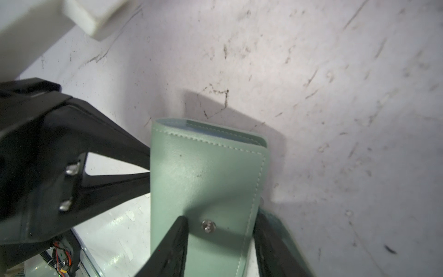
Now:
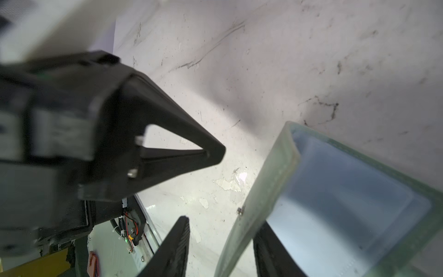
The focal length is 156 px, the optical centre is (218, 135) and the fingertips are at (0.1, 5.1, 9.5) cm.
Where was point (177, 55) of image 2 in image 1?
[84, 48]
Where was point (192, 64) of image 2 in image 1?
[100, 58]
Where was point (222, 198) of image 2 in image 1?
[146, 208]
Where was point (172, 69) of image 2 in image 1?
[81, 65]
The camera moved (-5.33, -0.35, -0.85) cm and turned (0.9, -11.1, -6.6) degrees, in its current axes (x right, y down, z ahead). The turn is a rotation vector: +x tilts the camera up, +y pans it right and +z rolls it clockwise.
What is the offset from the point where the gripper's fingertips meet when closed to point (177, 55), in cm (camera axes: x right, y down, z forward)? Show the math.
Match in image 1: (84, 48)
Lens distortion: small
With the camera's turn undone = (84, 48) rotated by (-0.9, 11.1, 6.6) degrees = (139, 50)
Parallax in x = 139 - 177 = -38 px
Pixels from centre = 139 - 218 = -79 px
Depth = (focal length * move right - pixels from centre * move ahead) / parallax = (156 * (-5.33) - (-79) * (-0.85)) / (-38) = (-831.48 - 67.15) / (-38) = -898.63 / (-38) = 23.6 cm
Right of the camera ≈ -6.2 cm
Down from the camera ≈ -11.3 cm
From the fingertips = (right, down, depth) - fingertips = (-6.2, -11.3, 23.6) - (0.1, 5.1, 9.5) = (-6.3, -16.4, 14.1) cm
Would closing now pinch that exact spot? no
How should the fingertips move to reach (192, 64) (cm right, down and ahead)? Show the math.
Match in image 1: (100, 58)
Lens distortion: small
With the camera's turn undone = (100, 58) rotated by (-0.9, 11.1, 6.6) degrees = (150, 59)
Parallax in x = 150 - 192 = -42 px
Pixels from centre = 150 - 218 = -68 px
Depth = (focal length * move right - pixels from centre * move ahead) / parallax = (156 * (-5.33) - (-68) * (-0.85)) / (-42) = (-831.48 - 57.8) / (-42) = -889.28 / (-42) = 21.2 cm
Right of the camera ≈ -3.5 cm
Down from the camera ≈ -8.9 cm
From the fingertips = (right, down, depth) - fingertips = (-3.5, -8.9, 21.2) - (0.1, 5.1, 9.5) = (-3.6, -14.0, 11.7) cm
Would closing now pinch that exact spot? no
